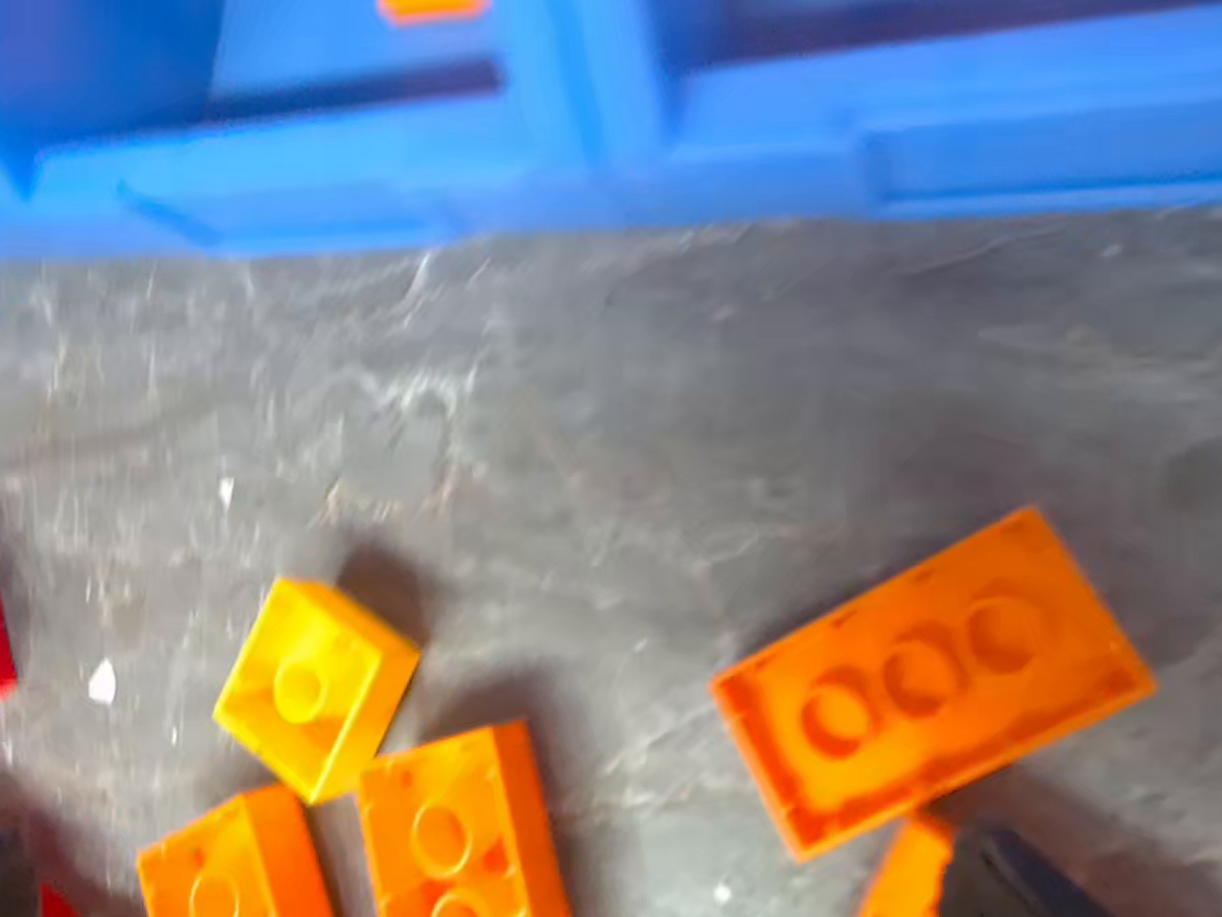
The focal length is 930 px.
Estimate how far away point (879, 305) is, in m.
0.19
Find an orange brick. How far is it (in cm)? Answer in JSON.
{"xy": [975, 662], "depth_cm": 16.0}
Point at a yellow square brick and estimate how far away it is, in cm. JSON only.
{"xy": [322, 668], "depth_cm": 20.3}
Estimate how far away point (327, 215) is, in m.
0.20
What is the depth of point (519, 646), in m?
0.21
